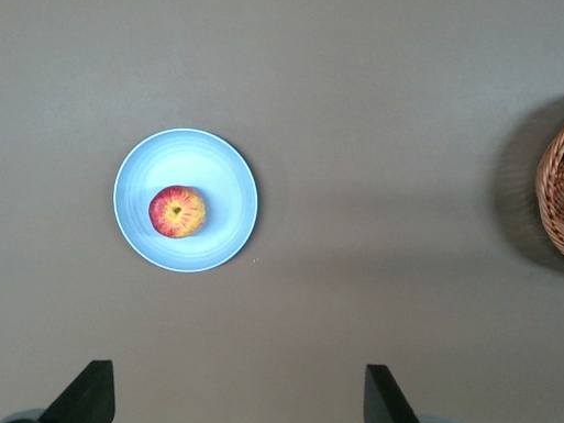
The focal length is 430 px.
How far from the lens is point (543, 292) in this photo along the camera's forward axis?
635 mm

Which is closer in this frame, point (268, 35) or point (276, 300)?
point (268, 35)

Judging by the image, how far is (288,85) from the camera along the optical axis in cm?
58.8

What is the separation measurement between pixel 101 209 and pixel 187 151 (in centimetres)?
15.4

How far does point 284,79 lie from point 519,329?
0.506m

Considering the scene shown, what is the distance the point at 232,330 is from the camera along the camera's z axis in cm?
63.7

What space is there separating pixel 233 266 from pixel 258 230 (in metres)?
0.066

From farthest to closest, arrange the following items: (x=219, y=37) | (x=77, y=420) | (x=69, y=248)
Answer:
(x=69, y=248)
(x=219, y=37)
(x=77, y=420)

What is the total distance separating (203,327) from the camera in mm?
636

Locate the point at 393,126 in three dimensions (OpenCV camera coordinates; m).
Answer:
(0.153, -0.116, 0.598)

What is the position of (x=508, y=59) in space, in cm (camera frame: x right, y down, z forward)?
(30.4, -20.4, 58.8)

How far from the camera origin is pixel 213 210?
604 millimetres

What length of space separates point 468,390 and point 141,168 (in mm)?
595

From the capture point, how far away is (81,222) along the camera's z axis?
610 millimetres

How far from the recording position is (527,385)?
65.5cm

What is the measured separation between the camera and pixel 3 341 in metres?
0.634

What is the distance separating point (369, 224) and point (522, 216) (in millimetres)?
219

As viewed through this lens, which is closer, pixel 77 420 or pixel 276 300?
pixel 77 420

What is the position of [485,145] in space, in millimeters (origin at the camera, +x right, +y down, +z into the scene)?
(282, -91, 604)

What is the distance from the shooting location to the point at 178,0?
570 mm

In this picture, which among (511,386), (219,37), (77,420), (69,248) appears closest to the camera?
(77,420)

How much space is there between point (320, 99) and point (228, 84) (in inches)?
5.04

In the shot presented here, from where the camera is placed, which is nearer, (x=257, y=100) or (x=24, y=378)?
(x=257, y=100)
